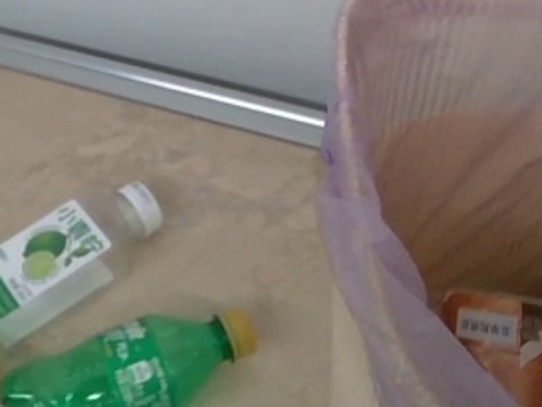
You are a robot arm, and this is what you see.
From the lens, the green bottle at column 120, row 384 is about 46.5 cm away.
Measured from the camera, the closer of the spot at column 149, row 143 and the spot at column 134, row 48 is the spot at column 149, row 143.
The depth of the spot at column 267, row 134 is 66.0 cm.
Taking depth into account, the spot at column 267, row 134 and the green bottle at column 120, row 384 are 26.9 cm apart.
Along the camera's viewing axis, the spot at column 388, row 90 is 38.5 cm out.
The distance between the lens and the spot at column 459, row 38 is 37.0 cm.
